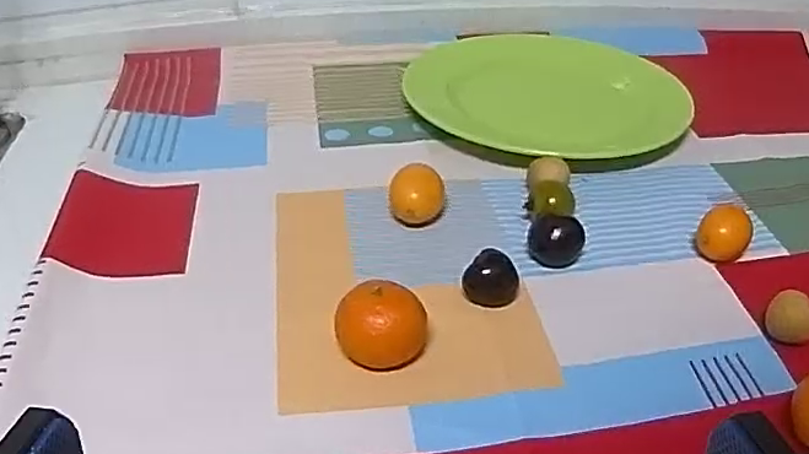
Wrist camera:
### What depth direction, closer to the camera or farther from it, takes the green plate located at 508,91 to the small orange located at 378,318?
closer

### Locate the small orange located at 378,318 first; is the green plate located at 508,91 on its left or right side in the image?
right

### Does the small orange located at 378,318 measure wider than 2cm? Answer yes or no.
Yes.

